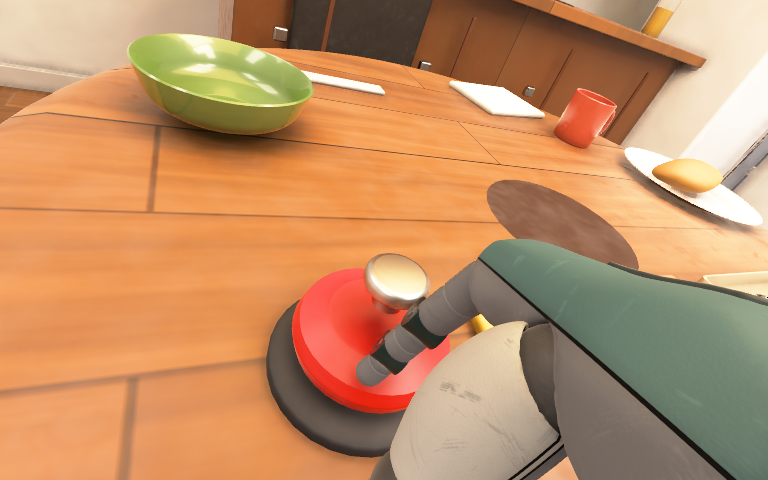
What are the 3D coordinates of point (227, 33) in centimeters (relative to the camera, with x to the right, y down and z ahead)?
(-50.0, -66.0, 127.8)

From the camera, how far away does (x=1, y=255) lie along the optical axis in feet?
0.778

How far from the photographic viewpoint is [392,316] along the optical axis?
23.1 cm

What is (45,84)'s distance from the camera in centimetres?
168.2

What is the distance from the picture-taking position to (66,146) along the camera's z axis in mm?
330

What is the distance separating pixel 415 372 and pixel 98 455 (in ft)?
0.488

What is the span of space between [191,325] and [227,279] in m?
0.043

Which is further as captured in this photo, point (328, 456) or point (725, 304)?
point (328, 456)

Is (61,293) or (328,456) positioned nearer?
(328,456)

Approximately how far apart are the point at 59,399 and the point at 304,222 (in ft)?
0.660

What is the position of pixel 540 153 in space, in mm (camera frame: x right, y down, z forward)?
(270, -149, 691)

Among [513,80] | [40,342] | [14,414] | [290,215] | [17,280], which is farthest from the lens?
[513,80]

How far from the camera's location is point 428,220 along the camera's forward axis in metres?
0.412

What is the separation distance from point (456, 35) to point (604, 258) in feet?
3.889

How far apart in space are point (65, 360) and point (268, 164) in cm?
24.6

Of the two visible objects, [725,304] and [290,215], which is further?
[290,215]

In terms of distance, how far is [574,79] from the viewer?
1.700m

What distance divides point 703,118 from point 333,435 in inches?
86.83

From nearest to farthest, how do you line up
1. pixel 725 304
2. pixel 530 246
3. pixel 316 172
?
1. pixel 725 304
2. pixel 530 246
3. pixel 316 172

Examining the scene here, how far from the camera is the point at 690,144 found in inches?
71.05

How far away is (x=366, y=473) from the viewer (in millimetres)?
205

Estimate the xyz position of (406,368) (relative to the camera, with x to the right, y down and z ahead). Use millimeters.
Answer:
(12, 67, 208)

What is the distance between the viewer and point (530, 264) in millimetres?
102
